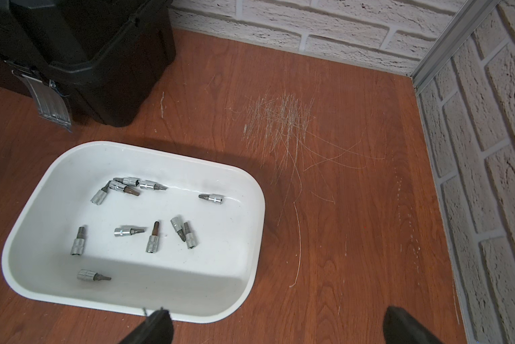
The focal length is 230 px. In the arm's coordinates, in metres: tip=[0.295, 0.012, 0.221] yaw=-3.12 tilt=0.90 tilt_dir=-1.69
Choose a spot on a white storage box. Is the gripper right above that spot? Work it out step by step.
White storage box: at (197, 282)
Going straight down, the gripper lands at: (252, 309)
Offset right in the picture ≈ -0.070 m
Offset up in the picture ≈ 0.030 m
Picture right, in the arm's axes = (cos(yaw), sin(yaw)) = (cos(-3.12), sin(-3.12)) = (-1.000, -0.022)
Picture up, in the arm's axes = (-sin(yaw), cos(yaw)) = (0.022, -1.000)
Move = offset right * picture right + offset up * picture up = -0.070 * (-1.000, -0.022) + 0.030 * (0.022, -1.000) = (0.071, -0.028) m
Goal = tip + move = (0.295, 0.012) + (0.071, -0.028) = (0.366, -0.016) m
Distance to move = sqrt(0.071^2 + (-0.028)^2) = 0.076 m
Lined up (within 0.02 m)? 0.076 >= 0.02, so no
